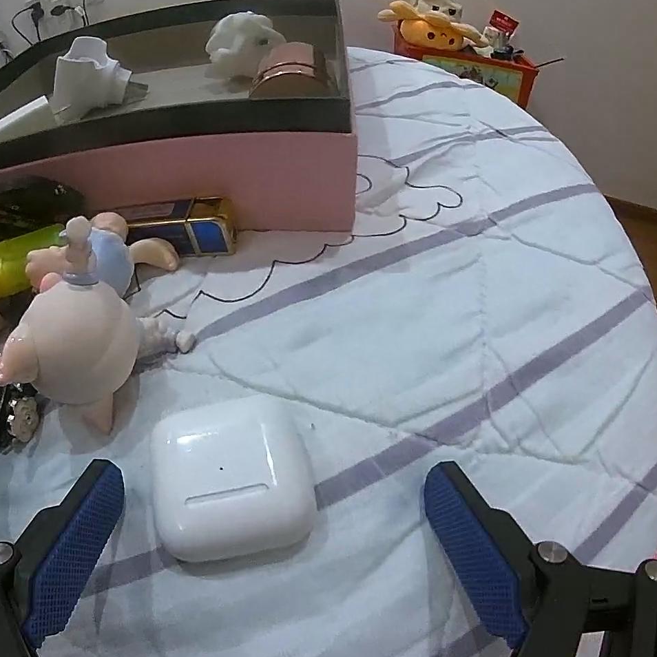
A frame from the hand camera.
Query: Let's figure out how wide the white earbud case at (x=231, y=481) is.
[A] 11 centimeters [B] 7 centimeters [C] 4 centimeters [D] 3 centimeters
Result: C
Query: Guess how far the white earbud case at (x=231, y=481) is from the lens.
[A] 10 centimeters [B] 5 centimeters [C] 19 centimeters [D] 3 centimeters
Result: A
